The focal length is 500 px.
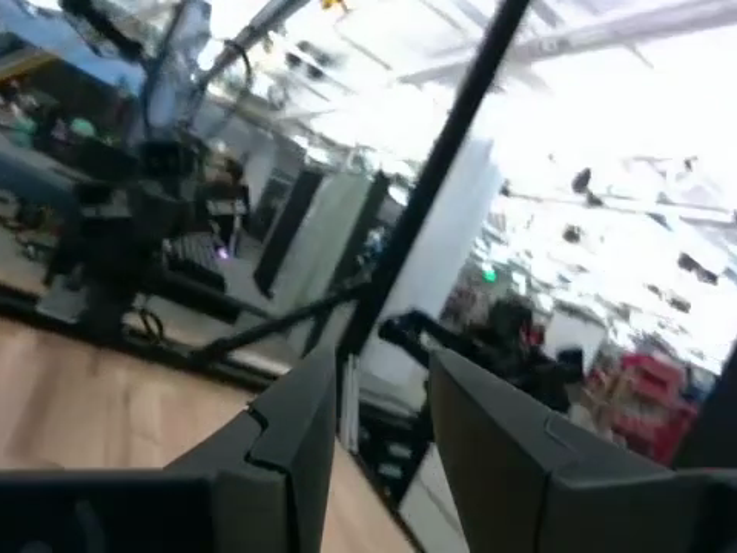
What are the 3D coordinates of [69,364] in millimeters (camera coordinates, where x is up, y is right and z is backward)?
(-105, -354, -565)

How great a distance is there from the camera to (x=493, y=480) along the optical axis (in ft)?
0.241

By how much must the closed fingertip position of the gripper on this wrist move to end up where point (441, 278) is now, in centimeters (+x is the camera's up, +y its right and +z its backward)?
(0.3, 50.9, -347.8)

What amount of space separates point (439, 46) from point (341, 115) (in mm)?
956

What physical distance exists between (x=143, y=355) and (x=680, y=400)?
3446 mm

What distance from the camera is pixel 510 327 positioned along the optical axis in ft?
2.860

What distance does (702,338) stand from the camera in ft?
11.978

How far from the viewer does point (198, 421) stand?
587mm

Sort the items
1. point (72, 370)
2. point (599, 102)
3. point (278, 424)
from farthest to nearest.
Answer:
1. point (599, 102)
2. point (72, 370)
3. point (278, 424)

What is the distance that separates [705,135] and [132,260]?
4047 millimetres

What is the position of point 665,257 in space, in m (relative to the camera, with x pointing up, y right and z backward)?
(0.144, 2.228, -3.855)

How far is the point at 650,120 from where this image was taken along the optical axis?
3.718 metres

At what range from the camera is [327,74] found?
4.166 meters

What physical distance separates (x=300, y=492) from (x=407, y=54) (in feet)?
14.630

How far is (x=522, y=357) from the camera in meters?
0.830

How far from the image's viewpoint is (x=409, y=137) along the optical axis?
4.333 metres

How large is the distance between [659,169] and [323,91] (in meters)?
2.759

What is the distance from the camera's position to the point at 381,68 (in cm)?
421.2

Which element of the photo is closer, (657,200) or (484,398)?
(484,398)

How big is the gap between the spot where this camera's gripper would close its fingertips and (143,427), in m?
0.494

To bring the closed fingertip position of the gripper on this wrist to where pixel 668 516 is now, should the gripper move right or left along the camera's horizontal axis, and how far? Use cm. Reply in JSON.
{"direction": "right", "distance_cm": 2.1}

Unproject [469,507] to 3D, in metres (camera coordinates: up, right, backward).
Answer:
(-0.039, 0.017, -0.083)

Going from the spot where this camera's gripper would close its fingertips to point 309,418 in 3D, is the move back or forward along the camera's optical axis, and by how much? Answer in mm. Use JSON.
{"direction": "back", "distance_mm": 38}

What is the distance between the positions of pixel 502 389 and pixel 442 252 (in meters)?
3.520

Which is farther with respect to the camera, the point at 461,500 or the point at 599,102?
the point at 599,102

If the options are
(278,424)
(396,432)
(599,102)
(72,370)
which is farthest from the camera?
(599,102)

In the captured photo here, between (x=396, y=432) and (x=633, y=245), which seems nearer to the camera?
(x=396, y=432)
